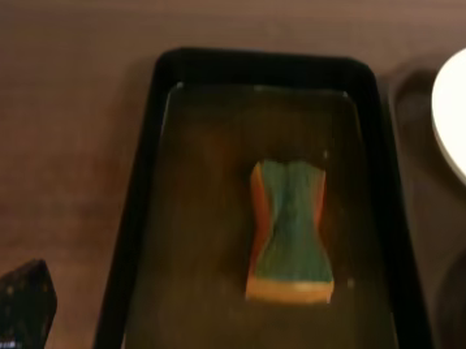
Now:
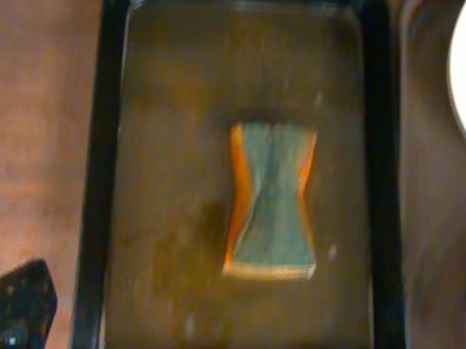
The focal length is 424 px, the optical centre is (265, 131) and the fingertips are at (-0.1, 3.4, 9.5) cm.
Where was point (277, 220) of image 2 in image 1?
[295, 238]
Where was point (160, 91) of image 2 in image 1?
[192, 147]
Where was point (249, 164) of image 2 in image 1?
[267, 192]
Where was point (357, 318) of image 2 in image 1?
out of view
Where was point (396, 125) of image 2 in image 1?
[395, 166]
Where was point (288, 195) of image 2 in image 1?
[304, 218]
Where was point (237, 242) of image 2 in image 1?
[258, 259]
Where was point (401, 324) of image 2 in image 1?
out of view
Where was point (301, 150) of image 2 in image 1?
[313, 181]
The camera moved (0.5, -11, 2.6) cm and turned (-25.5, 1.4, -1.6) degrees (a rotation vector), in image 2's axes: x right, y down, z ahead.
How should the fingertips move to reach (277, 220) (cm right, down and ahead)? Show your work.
Match in image 1: (295, 238)
Lens distortion: small
Corrected for the turn = (295, 238) rotated by (25.5, -1.4, 1.6) degrees = (284, 47)
Shift in y = 47 - 220 = -173 px
Pixels from centre = 47 - 131 = -84 px
Depth = (focal length * move down - pixels from centre * move ahead) / shift = (424 * (-11) - (-84) * 2.6) / (-173) = (-4664 - (-218.4)) / (-173) = -4445.6 / (-173) = 25.7 cm
Right of the camera = (x - centre x) * depth / focal length = (277 - 265) * 25.7 / 424 = 0.7 cm
Down from the camera = (y - centre y) * depth / focal length = (220 - 131) * 25.7 / 424 = 5.4 cm
From the fingertips = (right, down, depth) - fingertips = (0.7, 5.4, 25.7) - (-0.1, 3.4, 9.5) = (0.8, 2.0, 16.2) cm
Between the fingers? no
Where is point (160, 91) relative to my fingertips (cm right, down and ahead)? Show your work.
Match in image 1: (192, 147)
Lens distortion: small
Corrected for the turn = (192, 147) rotated by (25.5, -1.4, 1.6) degrees = (176, -55)
Shift in y = -55 - 91 = -146 px
Pixels from centre = -55 - 131 = -186 px
Depth = (focal length * move down - pixels from centre * move ahead) / shift = (424 * (-11) - (-186) * 2.6) / (-146) = (-4664 - (-483.6)) / (-146) = -4180.4 / (-146) = 28.6 cm
Right of the camera = (x - centre x) * depth / focal length = (160 - 265) * 28.6 / 424 = -7.1 cm
Down from the camera = (y - centre y) * depth / focal length = (91 - 131) * 28.6 / 424 = -2.7 cm
From the fingertips = (right, down, depth) - fingertips = (-7.1, -2.7, 28.6) - (-0.1, 3.4, 9.5) = (-7.0, -6.1, 19.1) cm
Between the fingers? no
